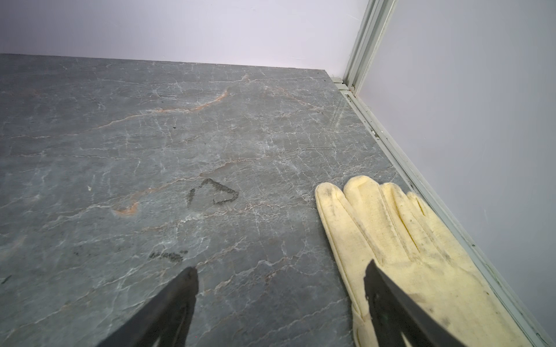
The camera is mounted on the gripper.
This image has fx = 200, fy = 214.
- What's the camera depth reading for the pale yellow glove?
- 18.9cm
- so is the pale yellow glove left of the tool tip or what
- no
